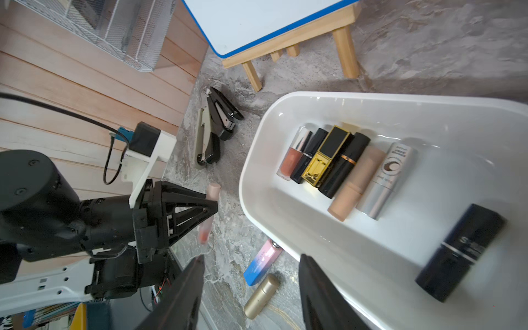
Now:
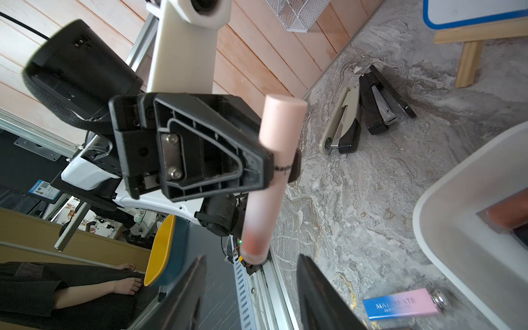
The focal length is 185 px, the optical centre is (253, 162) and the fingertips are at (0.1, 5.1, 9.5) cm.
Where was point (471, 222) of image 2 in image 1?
[277, 179]
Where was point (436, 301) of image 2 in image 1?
[274, 244]
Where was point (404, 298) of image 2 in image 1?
[260, 254]
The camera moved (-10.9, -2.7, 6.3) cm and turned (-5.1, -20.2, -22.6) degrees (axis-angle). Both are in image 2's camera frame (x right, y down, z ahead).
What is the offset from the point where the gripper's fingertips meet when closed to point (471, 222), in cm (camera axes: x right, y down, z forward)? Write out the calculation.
Same point in image 1: (277, 179)
Lens distortion: small
Without the rotation = (277, 179) rotated by (5.1, 20.2, 22.6) degrees = (341, 186)
Shift in x = 341 - 471 = -130 px
Pixels from centre = 341 - 253 = 88 px
Depth = (focal length * move right - pixels from centre * move ahead) / shift = (185 * (-10.9) - 88 * 6.3) / (-130) = (-2016.5 - 554.4) / (-130) = -2570.9 / (-130) = 19.8 cm
Right of the camera: about 23.4 cm
Down from the camera: about 6.0 cm
From the fingertips = (right, down, depth) - fingertips = (23.4, 6.0, 19.8) - (0.1, 5.1, 9.5) = (23.3, 0.9, 10.3) cm
Is that point where the fingertips would close? no
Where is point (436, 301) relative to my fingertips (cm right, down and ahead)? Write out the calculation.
Same point in image 1: (274, 244)
Lens distortion: small
Without the rotation = (274, 244) rotated by (5.1, 20.2, 22.6) degrees = (309, 245)
Shift in x = 309 - 436 = -127 px
Pixels from centre = 309 - 253 = 56 px
Depth = (focal length * move right - pixels from centre * move ahead) / shift = (185 * (-10.9) - 56 * 6.3) / (-127) = (-2016.5 - 352.8) / (-127) = -2369.3 / (-127) = 18.7 cm
Right of the camera: about 18.6 cm
Down from the camera: about 13.1 cm
From the fingertips = (right, down, depth) - fingertips = (18.6, 13.1, 18.7) - (0.1, 5.1, 9.5) = (18.5, 8.0, 9.2) cm
Is that point where the fingertips would close? no
